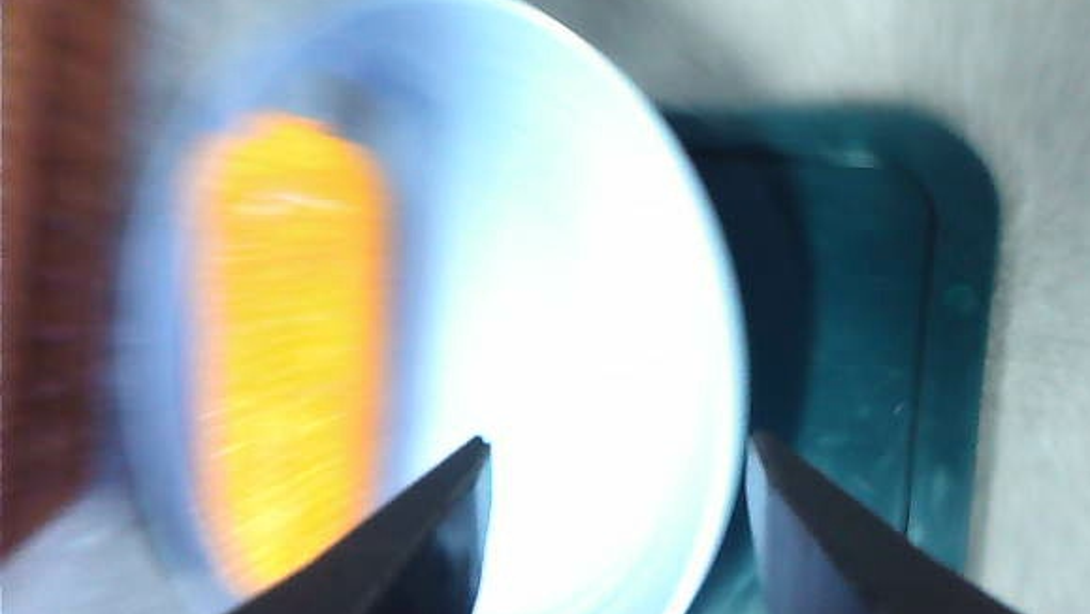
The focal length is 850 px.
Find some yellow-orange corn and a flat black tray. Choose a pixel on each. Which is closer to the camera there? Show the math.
Yellow-orange corn: at (285, 338), depth ~ 21.7 cm
Flat black tray: at (885, 319), depth ~ 18.8 cm
Compare the depths: 18.8 < 21.7
Answer: flat black tray
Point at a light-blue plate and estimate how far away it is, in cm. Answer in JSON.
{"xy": [567, 375], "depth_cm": 22.4}
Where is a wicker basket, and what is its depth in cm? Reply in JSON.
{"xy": [57, 185], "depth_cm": 29.5}
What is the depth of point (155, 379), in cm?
27.9
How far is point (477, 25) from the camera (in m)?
0.216
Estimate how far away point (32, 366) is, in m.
0.291
